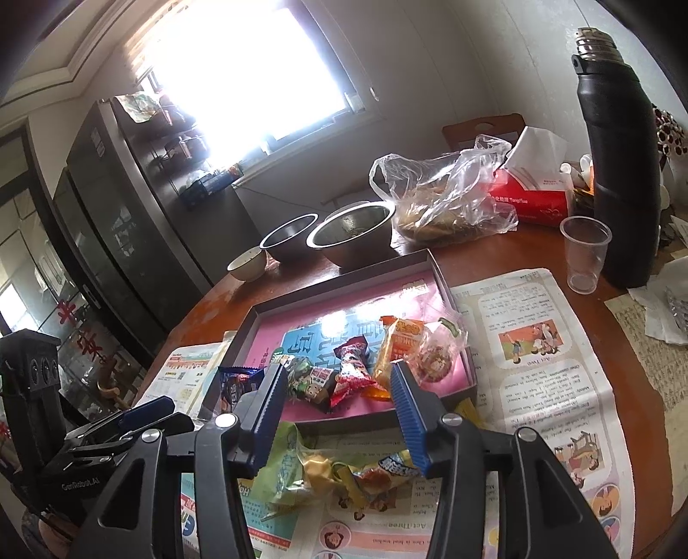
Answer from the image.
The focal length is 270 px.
Find an orange packet and give the pixel.
(400,344)

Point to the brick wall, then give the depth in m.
I can't tell, because I don't see any brick wall.

Does the surface at (264,279) fall at a range of less than 1 m from the camera? True or false?
True.

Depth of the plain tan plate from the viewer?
This image doesn't seem to have a plain tan plate in it.

Taking the surface at (566,261) as the reference, how far behind it is the surface at (140,282) in depth?
Roughly 0.791 m.

